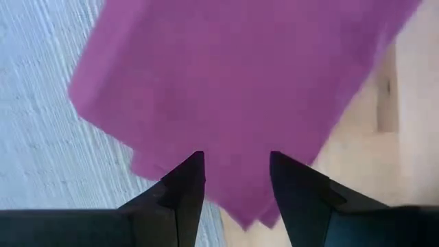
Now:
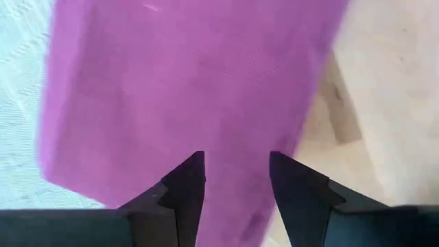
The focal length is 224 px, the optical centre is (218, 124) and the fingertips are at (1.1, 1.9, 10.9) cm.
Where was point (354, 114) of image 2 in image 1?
[397, 108]
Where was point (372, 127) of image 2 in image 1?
[409, 122]
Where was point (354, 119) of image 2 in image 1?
[397, 112]
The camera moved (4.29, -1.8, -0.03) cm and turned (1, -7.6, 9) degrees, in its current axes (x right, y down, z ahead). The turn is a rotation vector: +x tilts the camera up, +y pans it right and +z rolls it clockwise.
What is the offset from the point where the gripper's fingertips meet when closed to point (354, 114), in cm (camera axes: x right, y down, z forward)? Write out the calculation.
Same point in image 1: (397, 108)
Lens distortion: small
Without the rotation = (397, 108) rotated by (-1, 7.6, -9) degrees = (446, 76)
Disparity in x = 446 - 354 = 92 px
Pixels from centre = 446 - 218 = 228 px
Depth = (focal length * move right - pixels from centre * move ahead) / disparity = (224 * 4.29 - 228 * (-0.03)) / 92 = (960.96 - (-6.84)) / 92 = 967.8 / 92 = 10.5 cm
Right of the camera = (x - centre x) * depth / focal length = (354 - 218) * 10.5 / 224 = 6.4 cm
Down from the camera = (y - centre y) * depth / focal length = (114 - 124) * 10.5 / 224 = -0.5 cm
From the fingertips = (right, down, depth) - fingertips = (6.4, -0.5, 10.5) - (1.1, 1.9, 10.9) = (5.3, -2.4, -0.4) cm
Is that point where the fingertips would close? no
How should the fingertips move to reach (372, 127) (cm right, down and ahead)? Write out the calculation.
Same point in image 1: (409, 122)
Lens distortion: small
Without the rotation = (409, 122) rotated by (-1, 7.6, -9) degrees = (464, 89)
Disparity in x = 464 - 372 = 92 px
Pixels from centre = 464 - 218 = 246 px
Depth = (focal length * move right - pixels from centre * move ahead) / disparity = (224 * 4.29 - 246 * (-0.03)) / 92 = (960.96 - (-7.38)) / 92 = 968.34 / 92 = 10.5 cm
Right of the camera = (x - centre x) * depth / focal length = (372 - 218) * 10.5 / 224 = 7.2 cm
Down from the camera = (y - centre y) * depth / focal length = (127 - 124) * 10.5 / 224 = 0.1 cm
From the fingertips = (right, down, depth) - fingertips = (7.2, 0.1, 10.5) - (1.1, 1.9, 10.9) = (6.1, -1.8, -0.4) cm
Is that point where the fingertips would close? no
